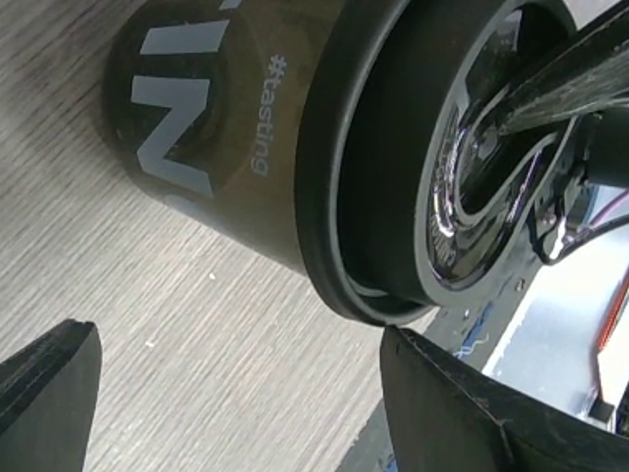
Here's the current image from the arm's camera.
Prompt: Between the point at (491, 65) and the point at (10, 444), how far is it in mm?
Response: It comes to 110 mm.

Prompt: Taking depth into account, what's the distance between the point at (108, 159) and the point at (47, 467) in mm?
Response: My estimate is 108 mm.

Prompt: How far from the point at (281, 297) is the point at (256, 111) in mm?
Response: ~157 mm

